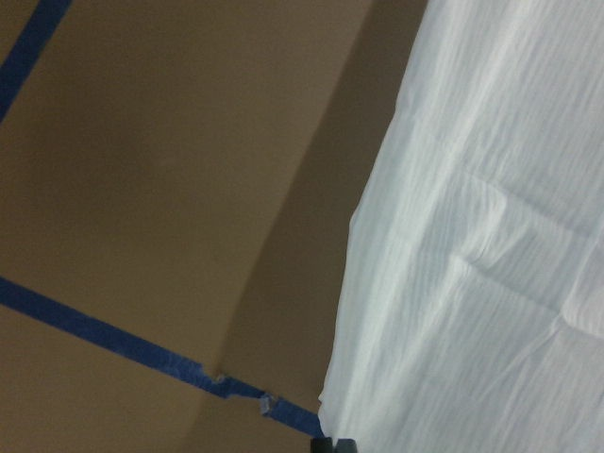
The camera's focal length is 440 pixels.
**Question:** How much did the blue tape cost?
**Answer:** I can't tell from the photo.

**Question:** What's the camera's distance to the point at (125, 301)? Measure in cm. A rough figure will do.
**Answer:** 19 centimeters

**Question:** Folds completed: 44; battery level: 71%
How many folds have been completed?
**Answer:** 44 folds

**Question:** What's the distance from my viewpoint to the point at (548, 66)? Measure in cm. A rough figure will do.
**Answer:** 22 centimeters

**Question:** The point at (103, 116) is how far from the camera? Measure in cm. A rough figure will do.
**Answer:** 18 centimeters

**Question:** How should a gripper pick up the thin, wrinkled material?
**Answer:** Pinch it gently by an edge or a raised fold and lift slowly.

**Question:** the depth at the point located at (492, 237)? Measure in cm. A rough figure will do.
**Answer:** 22 centimeters

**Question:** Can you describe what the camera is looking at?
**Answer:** A wrinkled white sheet of cloth-like material lies over the right side of a flat brown surface. Strips of blue tape run across the brown surface, and one of them looks torn in places. A small dark tip shows at the bottom edge of the view.

